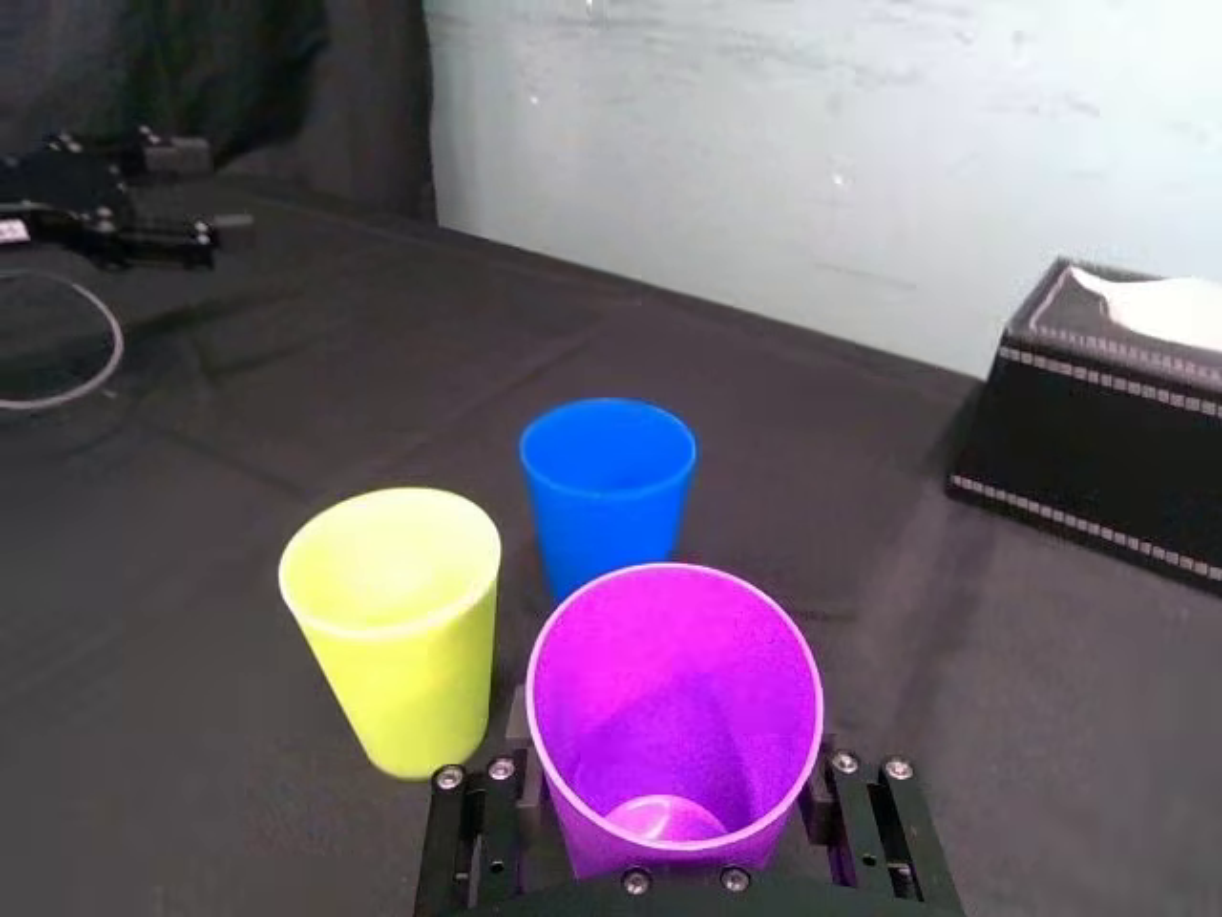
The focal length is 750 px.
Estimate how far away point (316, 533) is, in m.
0.231
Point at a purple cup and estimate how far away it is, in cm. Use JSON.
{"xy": [676, 692], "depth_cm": 18.6}
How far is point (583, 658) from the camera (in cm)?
17.5
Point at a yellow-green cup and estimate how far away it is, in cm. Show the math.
Pixel: (388, 577)
Endpoints: (355, 497), (481, 737)
Apparent size = sqrt((481 - 355)^2 + (737 - 497)^2) = 271 px
Real size ≈ 9.2 cm
Depth = focal length * real size / apparent size = 750 * 9.2 / 271 = 25.5 cm
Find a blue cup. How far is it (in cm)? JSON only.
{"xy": [608, 463], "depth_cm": 31.3}
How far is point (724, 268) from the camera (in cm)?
87.5
